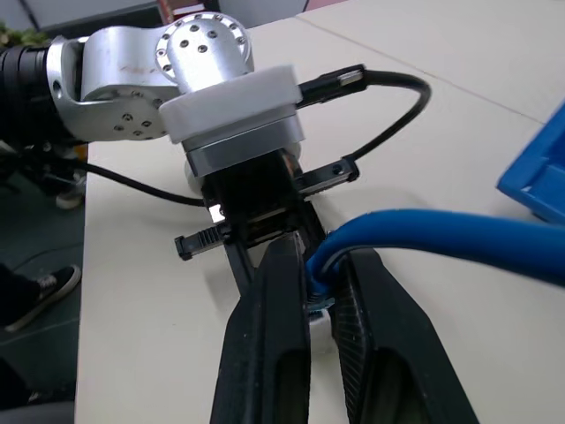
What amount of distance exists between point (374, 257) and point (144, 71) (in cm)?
16.8

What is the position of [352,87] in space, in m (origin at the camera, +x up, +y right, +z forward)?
(0.060, 0.036, 0.168)

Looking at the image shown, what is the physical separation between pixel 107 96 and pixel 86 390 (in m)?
0.164

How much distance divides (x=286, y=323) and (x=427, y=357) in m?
0.025

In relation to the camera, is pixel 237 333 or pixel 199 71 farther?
pixel 199 71

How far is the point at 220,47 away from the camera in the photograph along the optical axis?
18.1 cm

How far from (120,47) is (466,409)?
0.214 m

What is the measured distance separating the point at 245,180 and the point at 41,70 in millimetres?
140

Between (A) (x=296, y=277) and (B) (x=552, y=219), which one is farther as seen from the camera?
(B) (x=552, y=219)

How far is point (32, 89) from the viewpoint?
0.650 feet

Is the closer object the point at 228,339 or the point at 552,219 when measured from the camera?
the point at 228,339

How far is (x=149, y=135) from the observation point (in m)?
0.221

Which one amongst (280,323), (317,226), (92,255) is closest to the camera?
(280,323)

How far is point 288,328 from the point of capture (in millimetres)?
62

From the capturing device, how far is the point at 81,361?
0.205 meters

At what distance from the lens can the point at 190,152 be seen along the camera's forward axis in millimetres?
136

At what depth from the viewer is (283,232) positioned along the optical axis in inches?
7.29

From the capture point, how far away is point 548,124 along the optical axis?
0.665 ft

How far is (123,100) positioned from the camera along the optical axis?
19.2cm

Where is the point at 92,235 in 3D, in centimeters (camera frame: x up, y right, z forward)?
(-1.8, -14.9, 27.6)

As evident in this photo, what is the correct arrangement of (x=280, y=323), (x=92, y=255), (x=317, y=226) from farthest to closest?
(x=92, y=255), (x=317, y=226), (x=280, y=323)

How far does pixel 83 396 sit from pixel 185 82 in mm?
179

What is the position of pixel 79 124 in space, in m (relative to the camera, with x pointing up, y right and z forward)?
(0.052, -0.119, 0.206)
